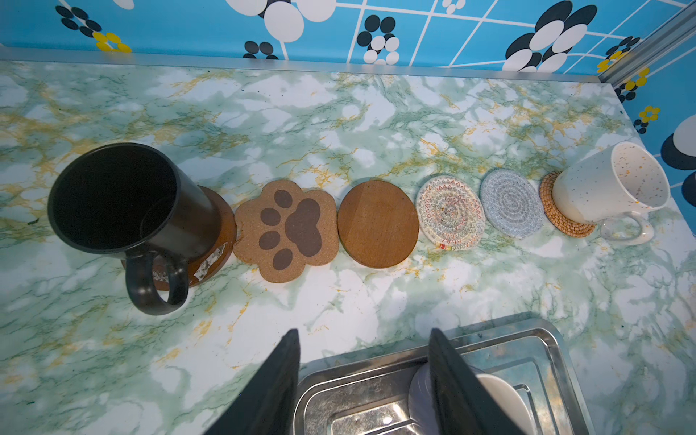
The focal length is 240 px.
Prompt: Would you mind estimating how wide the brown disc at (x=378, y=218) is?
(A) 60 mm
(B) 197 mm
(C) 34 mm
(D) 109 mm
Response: D

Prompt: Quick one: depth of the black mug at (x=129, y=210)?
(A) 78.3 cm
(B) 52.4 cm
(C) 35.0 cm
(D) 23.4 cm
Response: D

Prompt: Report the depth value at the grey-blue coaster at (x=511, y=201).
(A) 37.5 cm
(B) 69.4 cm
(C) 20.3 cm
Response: A

